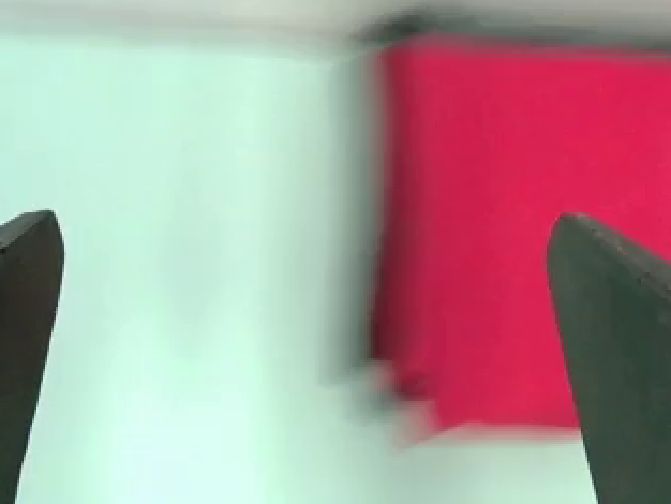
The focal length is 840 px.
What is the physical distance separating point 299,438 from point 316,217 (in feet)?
0.45

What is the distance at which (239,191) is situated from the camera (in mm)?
531

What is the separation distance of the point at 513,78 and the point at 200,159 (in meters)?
0.20

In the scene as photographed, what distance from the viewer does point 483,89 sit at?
0.46 meters

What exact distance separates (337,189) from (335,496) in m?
0.19

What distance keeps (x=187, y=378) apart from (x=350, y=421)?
0.10m

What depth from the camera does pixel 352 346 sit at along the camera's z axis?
0.50 metres

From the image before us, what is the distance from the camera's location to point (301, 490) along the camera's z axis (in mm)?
474

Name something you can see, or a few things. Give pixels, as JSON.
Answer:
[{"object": "pink-red t-shirt", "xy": [526, 189]}]

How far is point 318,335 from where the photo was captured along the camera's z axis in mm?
509

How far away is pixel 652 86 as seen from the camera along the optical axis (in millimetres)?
468

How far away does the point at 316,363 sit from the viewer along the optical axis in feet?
1.65

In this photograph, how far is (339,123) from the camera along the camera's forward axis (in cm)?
48.8

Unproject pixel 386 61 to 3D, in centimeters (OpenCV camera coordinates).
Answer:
(2.9, -10.7, 45.5)

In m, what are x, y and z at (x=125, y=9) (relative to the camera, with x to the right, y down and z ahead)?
(-0.099, -0.115, 0.378)
